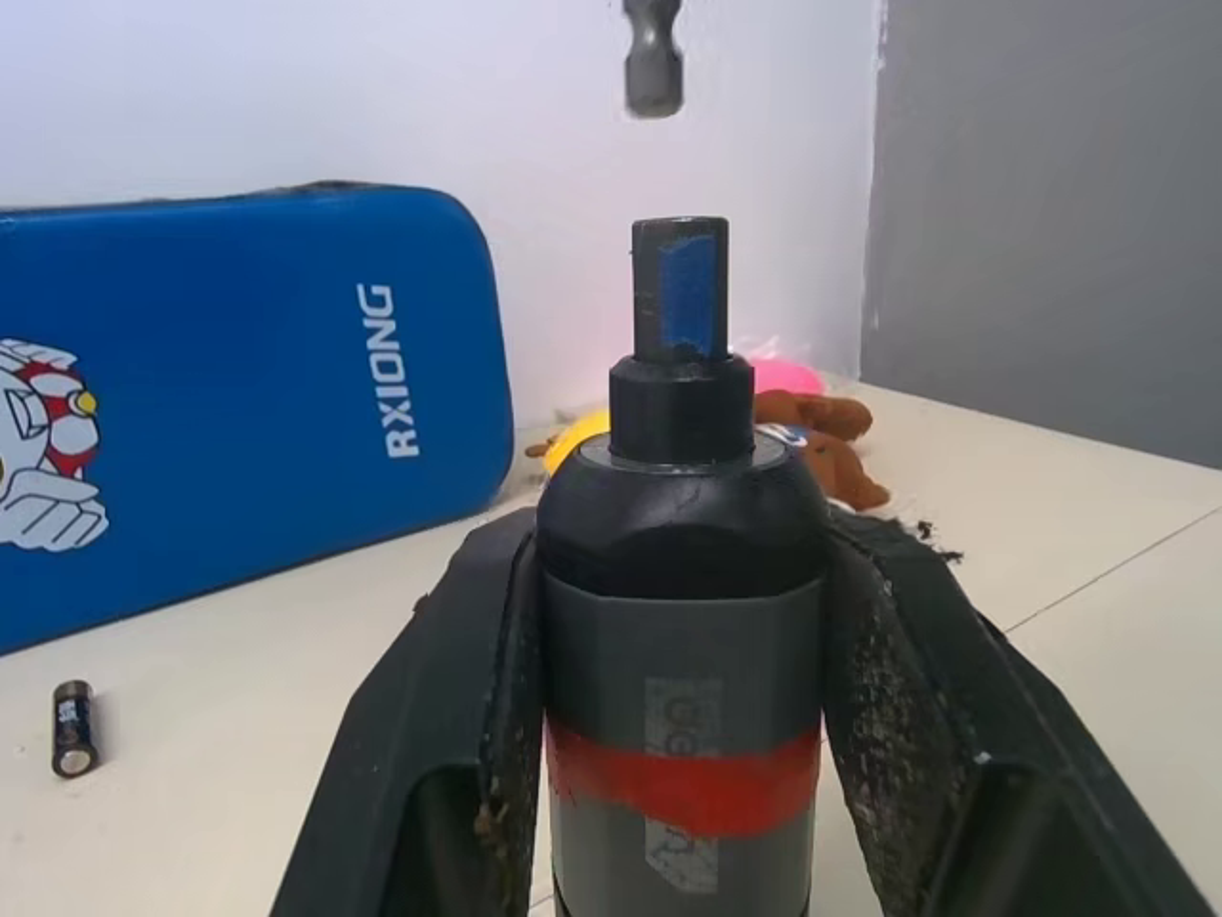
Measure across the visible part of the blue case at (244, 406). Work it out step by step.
Actual size ≈ 19.3 cm
Opposite edges: (226, 199), (259, 574)
Size in pixels = sqrt((259 - 226)^2 + (574 - 199)^2) = 376 px
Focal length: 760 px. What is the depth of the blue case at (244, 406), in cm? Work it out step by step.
Depth = focal length * actual size / size in pixels = 760 * 19.3 / 376 = 39.0 cm
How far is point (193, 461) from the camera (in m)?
0.373
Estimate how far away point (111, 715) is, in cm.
30.7
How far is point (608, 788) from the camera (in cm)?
8.7
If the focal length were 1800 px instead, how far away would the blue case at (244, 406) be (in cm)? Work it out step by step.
Depth = focal length * actual size / size in pixels = 1800 * 19.3 / 376 = 92.4 cm
